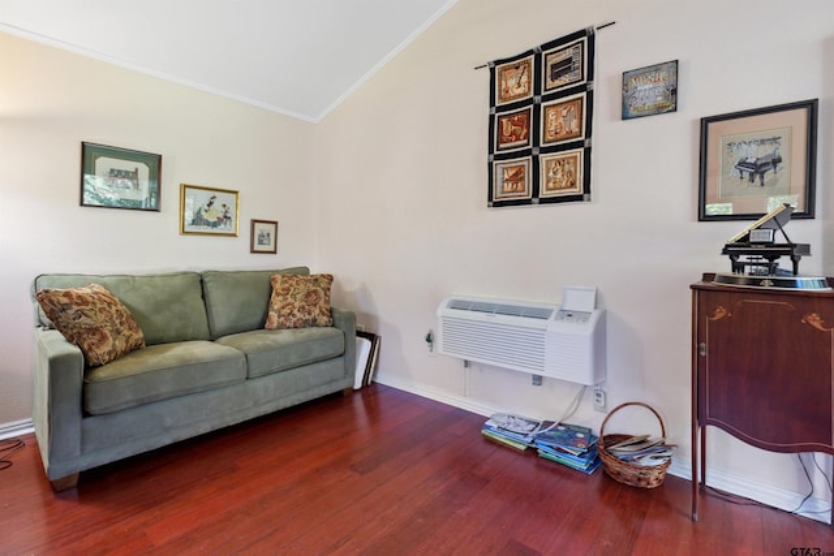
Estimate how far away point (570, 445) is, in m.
2.205
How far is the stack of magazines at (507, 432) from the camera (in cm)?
243.9
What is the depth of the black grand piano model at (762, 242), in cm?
159.7
